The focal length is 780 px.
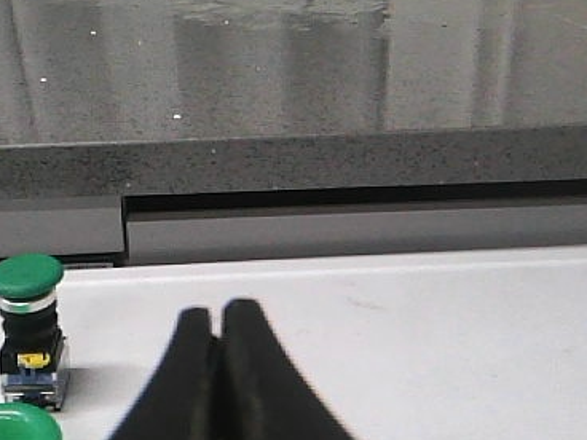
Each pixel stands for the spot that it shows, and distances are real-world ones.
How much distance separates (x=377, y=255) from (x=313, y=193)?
66 millimetres

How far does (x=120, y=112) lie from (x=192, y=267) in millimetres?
127

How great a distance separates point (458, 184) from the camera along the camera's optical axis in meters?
0.57

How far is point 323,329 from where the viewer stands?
0.49 meters

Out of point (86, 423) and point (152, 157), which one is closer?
point (86, 423)

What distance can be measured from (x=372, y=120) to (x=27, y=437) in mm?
310

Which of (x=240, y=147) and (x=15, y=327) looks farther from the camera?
(x=240, y=147)

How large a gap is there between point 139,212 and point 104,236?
3.1 centimetres

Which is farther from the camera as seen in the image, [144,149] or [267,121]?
[267,121]

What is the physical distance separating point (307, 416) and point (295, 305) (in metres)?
0.44

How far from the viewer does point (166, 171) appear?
20.51 inches

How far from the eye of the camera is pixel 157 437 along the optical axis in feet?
0.26

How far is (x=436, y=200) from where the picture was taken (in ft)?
1.90

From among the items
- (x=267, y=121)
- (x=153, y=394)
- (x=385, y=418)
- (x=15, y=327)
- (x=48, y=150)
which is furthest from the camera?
(x=267, y=121)

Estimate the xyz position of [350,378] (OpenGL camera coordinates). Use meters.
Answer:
(0.031, -0.087, -0.453)

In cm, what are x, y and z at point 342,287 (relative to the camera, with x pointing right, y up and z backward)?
(3.2, -4.5, -53.9)

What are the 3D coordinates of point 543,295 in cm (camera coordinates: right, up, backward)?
(16.0, -4.8, -53.8)

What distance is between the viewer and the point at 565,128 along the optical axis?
54.8 centimetres

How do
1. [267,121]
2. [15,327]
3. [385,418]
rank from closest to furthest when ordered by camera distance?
1. [15,327]
2. [385,418]
3. [267,121]

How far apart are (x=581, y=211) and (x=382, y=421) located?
0.849 feet

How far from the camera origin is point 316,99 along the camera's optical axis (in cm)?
60.4

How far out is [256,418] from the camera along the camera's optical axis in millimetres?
84

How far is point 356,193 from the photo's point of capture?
1.853ft
